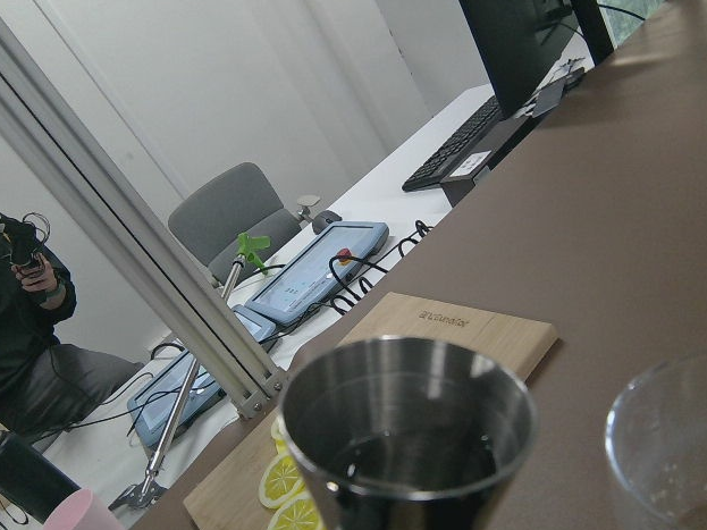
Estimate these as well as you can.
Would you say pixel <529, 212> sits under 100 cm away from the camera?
Yes.
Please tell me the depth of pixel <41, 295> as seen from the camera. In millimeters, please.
Approximately 1325 mm.
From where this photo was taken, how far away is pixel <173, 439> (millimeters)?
It's about 880 mm away.
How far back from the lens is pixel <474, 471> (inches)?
I'd say 8.7 in.
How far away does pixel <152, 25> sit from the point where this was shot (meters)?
Approximately 2.301 m.
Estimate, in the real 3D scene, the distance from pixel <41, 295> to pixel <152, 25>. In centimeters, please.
About 149.2 cm, straight-line.
